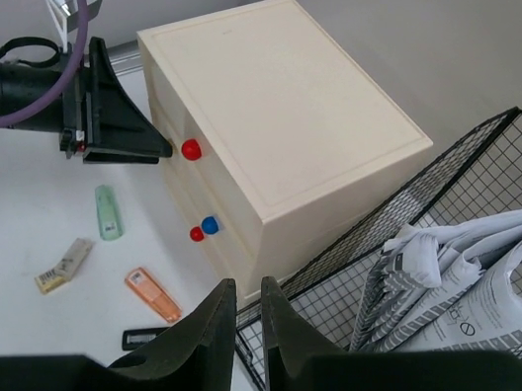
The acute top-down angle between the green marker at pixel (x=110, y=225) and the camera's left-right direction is 70 degrees.
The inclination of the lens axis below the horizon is 55 degrees.
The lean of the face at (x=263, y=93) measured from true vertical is 89 degrees.
